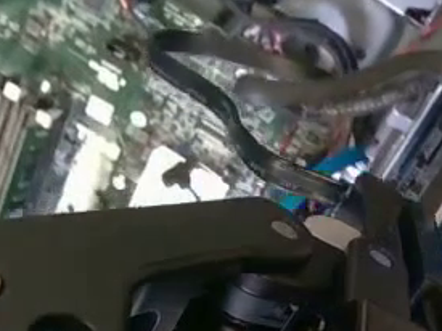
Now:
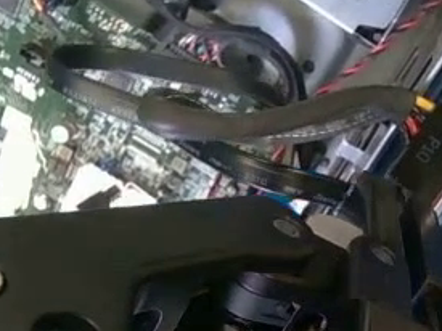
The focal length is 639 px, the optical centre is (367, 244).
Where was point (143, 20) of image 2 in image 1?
[213, 15]
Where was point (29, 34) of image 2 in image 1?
[114, 30]
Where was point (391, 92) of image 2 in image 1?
[436, 55]
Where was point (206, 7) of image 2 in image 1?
[269, 2]
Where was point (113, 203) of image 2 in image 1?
[184, 181]
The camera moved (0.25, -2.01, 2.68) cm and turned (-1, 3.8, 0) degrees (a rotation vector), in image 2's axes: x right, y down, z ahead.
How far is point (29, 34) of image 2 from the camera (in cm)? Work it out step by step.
In image 1: (114, 30)
Lens distortion: small
With the camera's turn undone = (114, 30) rotated by (1, -3.8, 0) degrees = (62, 11)
Shift in x = 62 - 29 = 33 px
Pixels from centre = 62 - 367 = -305 px
Depth = (focal length * move right - pixels from centre * move ahead) / shift = (639 * 0.25 - (-305) * 2.68) / 33 = (159.75 - (-817.4)) / 33 = 977.15 / 33 = 29.6 cm
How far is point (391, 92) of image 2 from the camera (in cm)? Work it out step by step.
In image 1: (436, 55)
Lens distortion: small
With the camera's turn undone = (436, 55) rotated by (1, -3.8, 0) degrees = (394, 44)
Shift in y = 44 - 92 = -48 px
Pixels from centre = 44 - 244 = -200 px
Depth = (focal length * move down - pixels from centre * move ahead) / shift = (639 * (-2.01) - (-200) * 2.68) / (-48) = (-1284.39 - (-536)) / (-48) = -748.39 / (-48) = 15.6 cm
